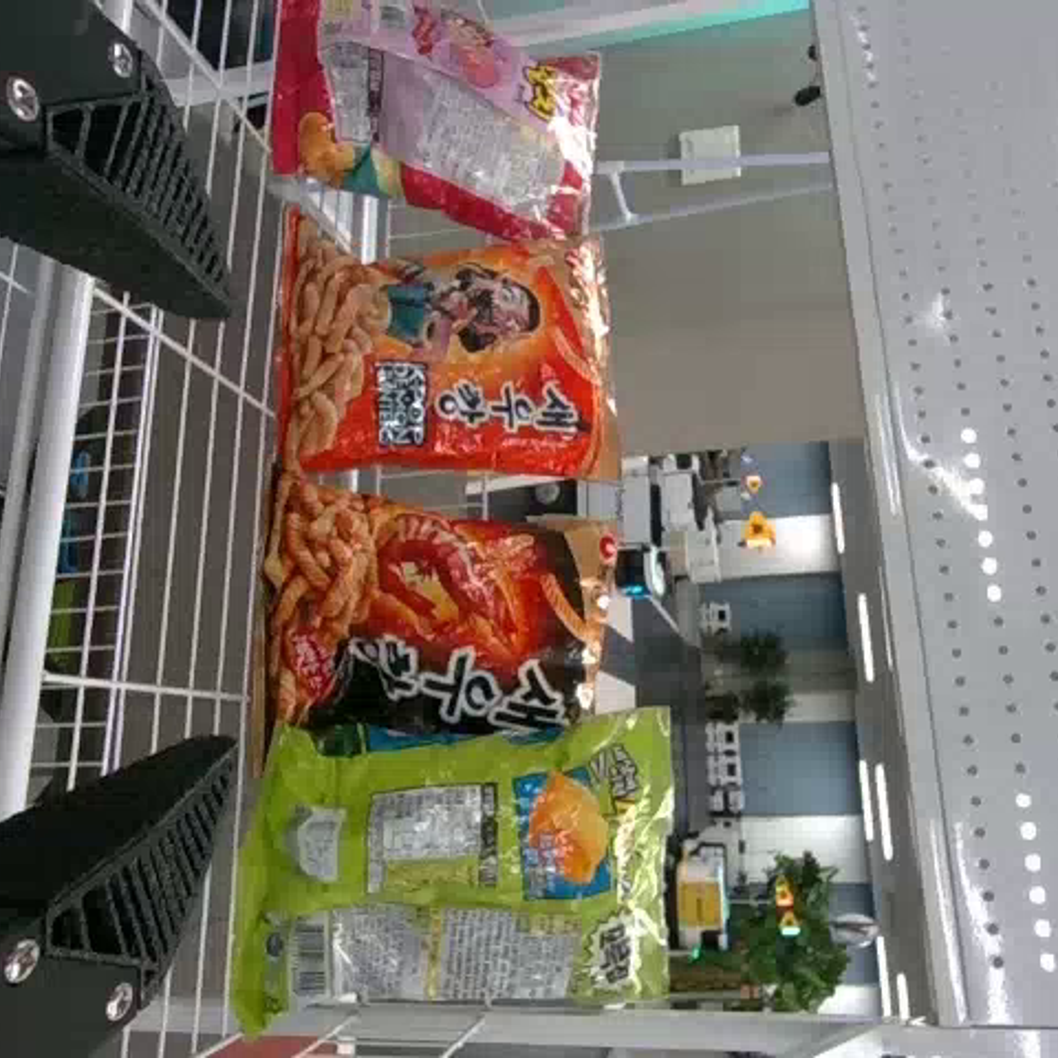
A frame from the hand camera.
Query: I'm curious how long the snack bag at (x=468, y=869) is. (in millimeters)
Result: around 228 mm
Query: Can I get the width of the snack bag at (x=468, y=869) (millimeters)?
Result: My estimate is 137 mm.
Query: What's the camera depth reading for the snack bag at (x=468, y=869) (millimeters)?
Result: 441 mm.
